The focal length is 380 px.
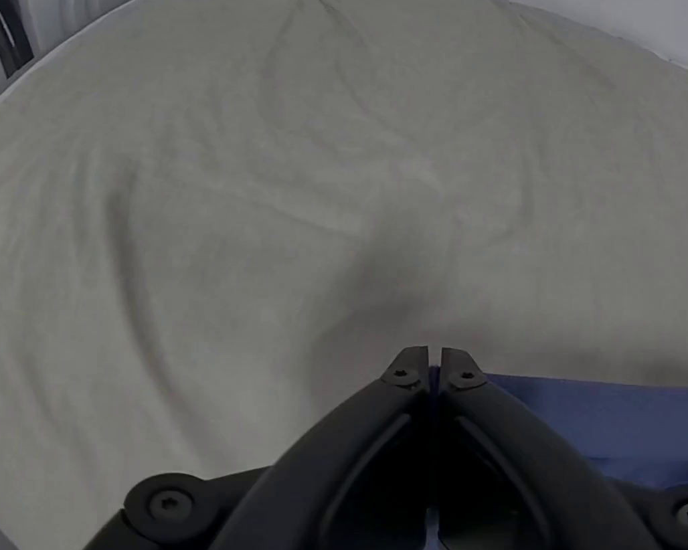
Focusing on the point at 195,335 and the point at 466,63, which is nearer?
the point at 195,335

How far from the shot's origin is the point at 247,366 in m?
0.262

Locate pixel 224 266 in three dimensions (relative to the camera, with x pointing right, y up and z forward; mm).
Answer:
(-95, 4, 299)

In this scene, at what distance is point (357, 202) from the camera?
1.089 ft

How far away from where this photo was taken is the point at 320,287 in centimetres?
29.2

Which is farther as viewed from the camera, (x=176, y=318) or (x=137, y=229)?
(x=137, y=229)

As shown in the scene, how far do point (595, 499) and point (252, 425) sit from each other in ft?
0.744

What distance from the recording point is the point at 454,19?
56.2 cm

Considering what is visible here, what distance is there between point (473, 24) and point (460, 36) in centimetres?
8.2

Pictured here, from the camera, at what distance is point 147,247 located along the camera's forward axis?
305mm

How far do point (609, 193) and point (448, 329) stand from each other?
0.254 metres

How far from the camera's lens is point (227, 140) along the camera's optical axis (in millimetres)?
369

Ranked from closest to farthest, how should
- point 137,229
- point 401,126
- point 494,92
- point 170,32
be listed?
point 137,229 < point 401,126 < point 494,92 < point 170,32

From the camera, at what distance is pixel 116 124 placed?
38.2 centimetres

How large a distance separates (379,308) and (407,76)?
0.323 m

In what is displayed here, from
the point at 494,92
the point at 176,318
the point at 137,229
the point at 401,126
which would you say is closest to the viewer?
the point at 176,318

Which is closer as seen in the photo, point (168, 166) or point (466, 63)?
point (168, 166)

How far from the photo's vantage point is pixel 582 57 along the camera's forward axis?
1.711 ft

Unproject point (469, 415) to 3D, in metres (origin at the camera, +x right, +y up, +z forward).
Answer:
(0.026, -0.033, 0.081)

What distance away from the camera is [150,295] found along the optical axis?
285mm

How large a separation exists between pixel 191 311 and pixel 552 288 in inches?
11.26

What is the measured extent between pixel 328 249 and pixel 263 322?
0.079 m

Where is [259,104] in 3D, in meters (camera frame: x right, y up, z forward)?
(-0.103, 0.186, 0.400)
